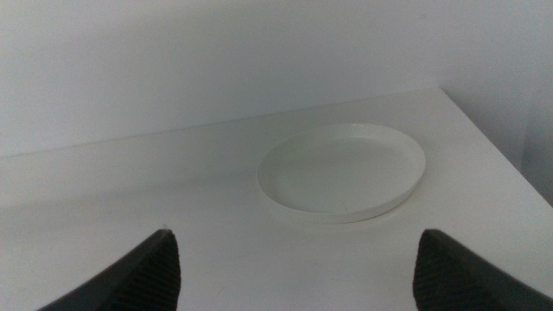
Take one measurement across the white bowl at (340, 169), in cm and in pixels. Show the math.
Actual size ≈ 18.1 cm
Edges: (257, 173), (423, 173)
Size in pixels = 423 - 257 = 166 px
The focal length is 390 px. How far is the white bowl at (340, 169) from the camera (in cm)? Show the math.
Depth = focal length × actual size / size in pixels = 390 × 18.1 / 166 = 42.5 cm
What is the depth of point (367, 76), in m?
0.600
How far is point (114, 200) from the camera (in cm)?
49.6
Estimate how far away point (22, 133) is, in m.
0.659
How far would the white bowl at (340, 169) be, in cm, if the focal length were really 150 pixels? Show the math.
Depth = focal length × actual size / size in pixels = 150 × 18.1 / 166 = 16.4 cm
